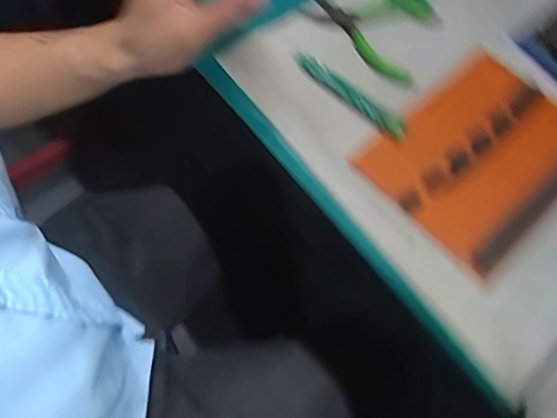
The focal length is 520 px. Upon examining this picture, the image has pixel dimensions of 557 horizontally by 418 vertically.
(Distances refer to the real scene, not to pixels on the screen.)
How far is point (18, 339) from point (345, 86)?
0.294 meters

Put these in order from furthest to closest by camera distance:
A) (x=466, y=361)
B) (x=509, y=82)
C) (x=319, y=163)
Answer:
(x=509, y=82)
(x=319, y=163)
(x=466, y=361)

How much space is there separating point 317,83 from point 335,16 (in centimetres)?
7.1

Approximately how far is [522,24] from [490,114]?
9.4 cm

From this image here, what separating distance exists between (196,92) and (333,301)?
0.302m

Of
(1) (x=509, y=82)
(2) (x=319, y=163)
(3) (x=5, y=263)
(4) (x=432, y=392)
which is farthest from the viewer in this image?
(4) (x=432, y=392)

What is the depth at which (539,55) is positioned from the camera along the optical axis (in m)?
0.444

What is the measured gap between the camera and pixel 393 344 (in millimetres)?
608

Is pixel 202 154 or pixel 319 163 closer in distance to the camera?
pixel 319 163

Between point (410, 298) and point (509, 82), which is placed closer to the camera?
point (410, 298)

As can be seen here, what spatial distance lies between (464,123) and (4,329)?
1.187 feet

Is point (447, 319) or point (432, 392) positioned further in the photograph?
point (432, 392)

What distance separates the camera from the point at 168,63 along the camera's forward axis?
0.352 metres

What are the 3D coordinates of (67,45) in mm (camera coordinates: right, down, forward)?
(-164, -127, 395)

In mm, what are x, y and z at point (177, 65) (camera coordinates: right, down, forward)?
(-70, -99, 353)

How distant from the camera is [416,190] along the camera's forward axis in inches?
15.19

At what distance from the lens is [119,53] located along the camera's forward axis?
1.244 ft

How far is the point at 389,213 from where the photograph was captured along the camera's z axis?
0.377 m

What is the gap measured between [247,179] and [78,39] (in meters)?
0.286

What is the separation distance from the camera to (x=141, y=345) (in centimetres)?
49.0

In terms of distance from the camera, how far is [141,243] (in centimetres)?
57.8

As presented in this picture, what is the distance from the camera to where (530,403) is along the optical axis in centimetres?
32.5

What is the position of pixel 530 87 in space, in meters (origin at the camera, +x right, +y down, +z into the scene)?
(0.207, -0.100, 0.436)
